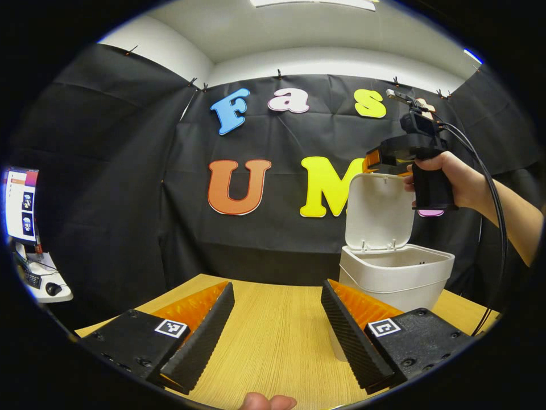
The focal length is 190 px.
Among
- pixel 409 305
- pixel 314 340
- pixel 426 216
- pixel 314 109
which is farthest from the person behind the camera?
pixel 314 109

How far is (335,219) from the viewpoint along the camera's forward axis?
724mm

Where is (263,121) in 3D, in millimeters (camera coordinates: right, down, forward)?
(-55, -479, 832)

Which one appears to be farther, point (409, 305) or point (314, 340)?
point (314, 340)

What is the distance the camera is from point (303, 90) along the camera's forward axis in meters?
0.800

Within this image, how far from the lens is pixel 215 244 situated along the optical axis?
30.18 inches

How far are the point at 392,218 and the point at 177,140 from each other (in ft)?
3.267

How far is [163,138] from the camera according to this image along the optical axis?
2.467ft

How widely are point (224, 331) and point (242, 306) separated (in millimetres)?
149

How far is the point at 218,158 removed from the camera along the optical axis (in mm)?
841

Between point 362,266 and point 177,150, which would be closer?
point 362,266

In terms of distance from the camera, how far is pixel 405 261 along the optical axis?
347mm

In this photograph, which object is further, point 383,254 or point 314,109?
point 314,109

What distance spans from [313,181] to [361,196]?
393 millimetres

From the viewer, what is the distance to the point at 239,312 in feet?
1.483

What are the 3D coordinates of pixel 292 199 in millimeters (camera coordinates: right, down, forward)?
(80, -26, 759)

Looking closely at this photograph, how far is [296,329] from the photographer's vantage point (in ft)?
1.240

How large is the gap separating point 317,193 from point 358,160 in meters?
0.258

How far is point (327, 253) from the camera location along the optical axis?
0.691 metres

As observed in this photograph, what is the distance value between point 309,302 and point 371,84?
1292mm

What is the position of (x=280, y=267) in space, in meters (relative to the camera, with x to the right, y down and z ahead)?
(0.030, 0.295, 0.717)

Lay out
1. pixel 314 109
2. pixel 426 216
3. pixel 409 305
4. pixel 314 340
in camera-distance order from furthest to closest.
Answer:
1. pixel 314 109
2. pixel 426 216
3. pixel 314 340
4. pixel 409 305

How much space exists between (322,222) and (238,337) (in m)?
0.574
